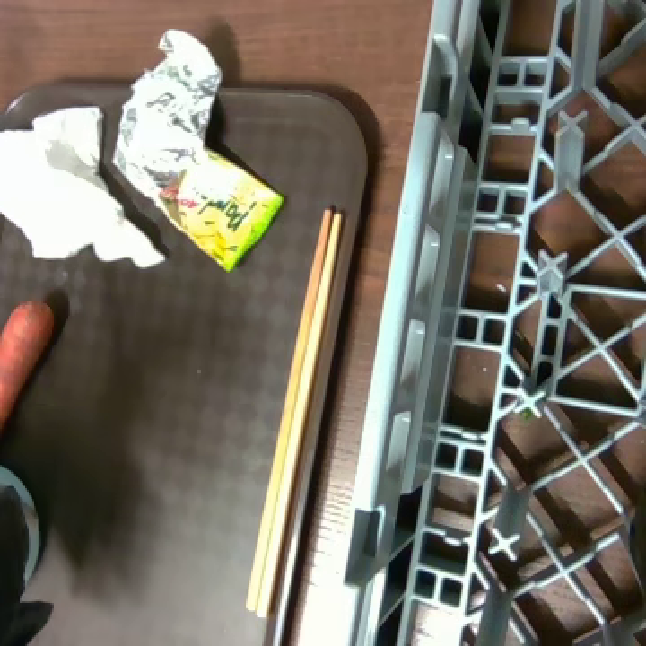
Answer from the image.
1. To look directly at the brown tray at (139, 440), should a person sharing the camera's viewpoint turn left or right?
left
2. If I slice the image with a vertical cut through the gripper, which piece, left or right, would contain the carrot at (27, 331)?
left
